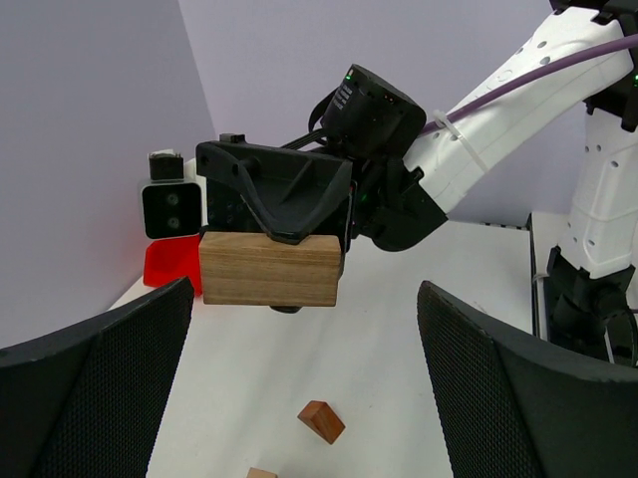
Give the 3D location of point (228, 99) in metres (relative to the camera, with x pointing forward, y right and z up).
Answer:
(0.867, -0.198, 0.318)

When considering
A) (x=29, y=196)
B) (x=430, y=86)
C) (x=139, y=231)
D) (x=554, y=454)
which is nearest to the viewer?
(x=554, y=454)

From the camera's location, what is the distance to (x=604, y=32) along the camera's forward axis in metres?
0.279

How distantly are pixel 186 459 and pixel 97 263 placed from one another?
37.4 cm

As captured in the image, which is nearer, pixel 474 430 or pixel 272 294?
pixel 474 430

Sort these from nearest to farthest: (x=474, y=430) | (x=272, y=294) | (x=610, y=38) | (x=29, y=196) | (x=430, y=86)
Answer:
1. (x=474, y=430)
2. (x=272, y=294)
3. (x=610, y=38)
4. (x=29, y=196)
5. (x=430, y=86)

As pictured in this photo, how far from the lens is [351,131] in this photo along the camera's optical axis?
297 mm

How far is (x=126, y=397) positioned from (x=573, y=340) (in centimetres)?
59.9

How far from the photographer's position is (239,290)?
0.174 metres

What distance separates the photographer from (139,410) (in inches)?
4.28

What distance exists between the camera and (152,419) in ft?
0.383

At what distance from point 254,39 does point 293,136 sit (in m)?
0.208

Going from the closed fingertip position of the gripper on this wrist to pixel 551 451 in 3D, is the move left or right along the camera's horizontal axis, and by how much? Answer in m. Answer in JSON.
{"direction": "right", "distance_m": 0.045}

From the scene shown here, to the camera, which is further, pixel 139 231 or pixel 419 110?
pixel 139 231

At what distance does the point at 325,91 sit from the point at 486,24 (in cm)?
30.6

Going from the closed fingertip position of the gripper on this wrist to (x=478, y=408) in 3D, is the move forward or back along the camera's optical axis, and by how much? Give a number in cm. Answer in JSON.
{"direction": "back", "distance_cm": 5.8}

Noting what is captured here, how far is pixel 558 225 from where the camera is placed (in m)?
0.740

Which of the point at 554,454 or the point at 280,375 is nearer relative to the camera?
the point at 554,454

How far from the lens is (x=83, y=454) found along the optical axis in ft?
0.275

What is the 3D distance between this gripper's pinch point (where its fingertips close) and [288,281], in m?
0.024

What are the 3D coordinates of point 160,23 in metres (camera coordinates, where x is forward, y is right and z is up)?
(0.734, -0.298, 0.415)

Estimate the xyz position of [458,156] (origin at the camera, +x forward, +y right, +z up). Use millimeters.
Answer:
(323, 117, 70)

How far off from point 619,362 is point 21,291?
0.841 metres

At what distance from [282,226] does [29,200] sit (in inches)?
21.86

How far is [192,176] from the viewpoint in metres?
0.292

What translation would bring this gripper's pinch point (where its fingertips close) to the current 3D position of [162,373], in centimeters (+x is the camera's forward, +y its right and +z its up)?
(-2.5, -4.4, -2.5)

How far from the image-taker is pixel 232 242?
0.554 ft
